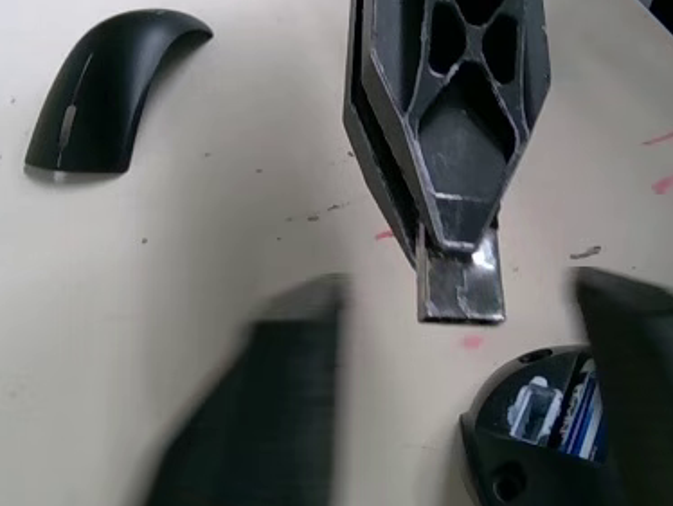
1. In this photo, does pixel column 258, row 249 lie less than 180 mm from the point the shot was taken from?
No
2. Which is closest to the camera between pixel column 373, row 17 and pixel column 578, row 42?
Pixel column 373, row 17
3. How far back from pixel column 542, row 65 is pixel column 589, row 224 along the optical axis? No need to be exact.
About 121 mm
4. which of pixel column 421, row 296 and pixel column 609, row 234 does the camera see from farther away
Pixel column 609, row 234
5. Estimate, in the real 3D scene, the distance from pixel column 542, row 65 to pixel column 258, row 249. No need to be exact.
About 169 mm
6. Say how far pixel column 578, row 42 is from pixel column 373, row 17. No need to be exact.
About 208 mm
